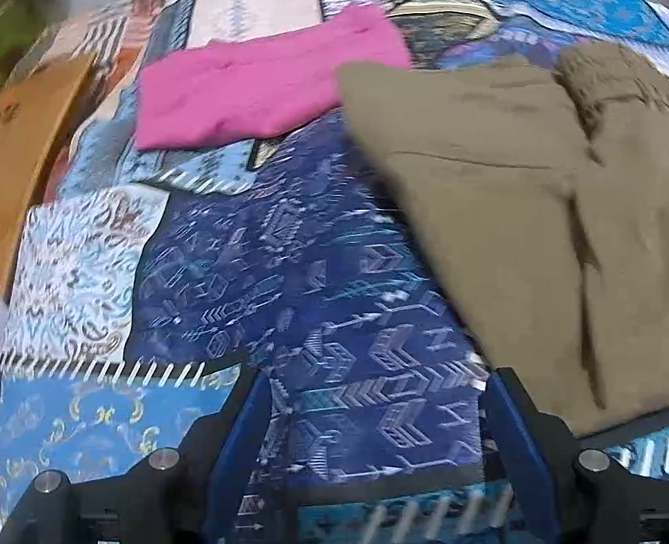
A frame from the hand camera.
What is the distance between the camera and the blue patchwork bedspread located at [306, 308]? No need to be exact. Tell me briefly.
18 cm, roughly.
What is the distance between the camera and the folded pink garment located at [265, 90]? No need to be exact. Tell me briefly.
36 cm, roughly.
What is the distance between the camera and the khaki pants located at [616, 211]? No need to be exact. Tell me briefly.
14 cm, roughly.
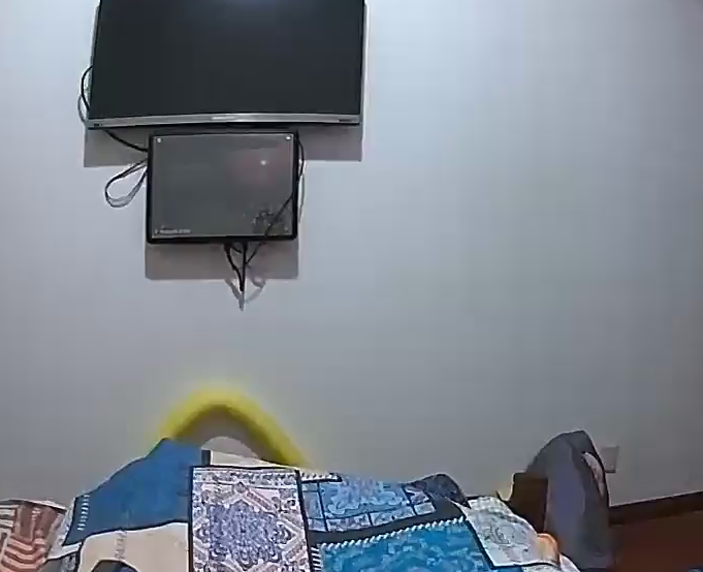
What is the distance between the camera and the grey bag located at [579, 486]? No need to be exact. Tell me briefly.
168 cm, roughly.
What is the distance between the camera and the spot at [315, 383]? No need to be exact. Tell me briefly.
178 cm, roughly.
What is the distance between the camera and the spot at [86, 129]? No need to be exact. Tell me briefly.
163 cm, roughly.
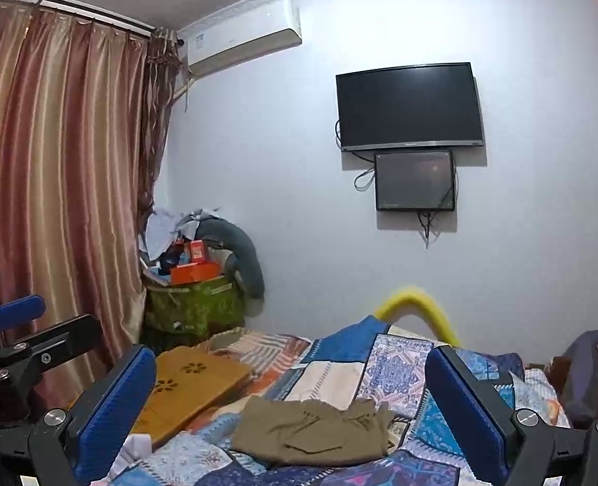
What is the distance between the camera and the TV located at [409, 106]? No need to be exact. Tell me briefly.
145 cm, roughly.
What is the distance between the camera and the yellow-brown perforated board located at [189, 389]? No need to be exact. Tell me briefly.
82 cm, roughly.
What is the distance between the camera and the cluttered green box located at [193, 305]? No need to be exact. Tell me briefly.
165 cm, roughly.
